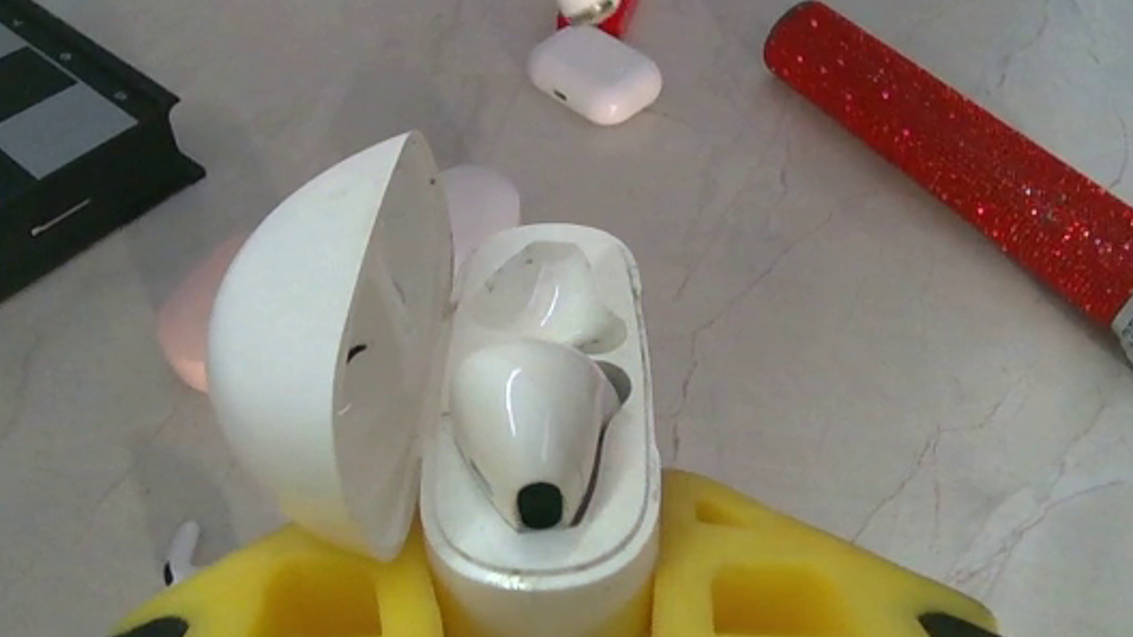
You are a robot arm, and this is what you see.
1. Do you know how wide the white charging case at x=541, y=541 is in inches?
roughly 1.6 in
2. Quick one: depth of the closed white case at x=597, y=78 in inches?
roughly 14.9 in
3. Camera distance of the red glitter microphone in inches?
roughly 12.7 in
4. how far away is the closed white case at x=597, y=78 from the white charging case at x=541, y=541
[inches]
roughly 12.8 in
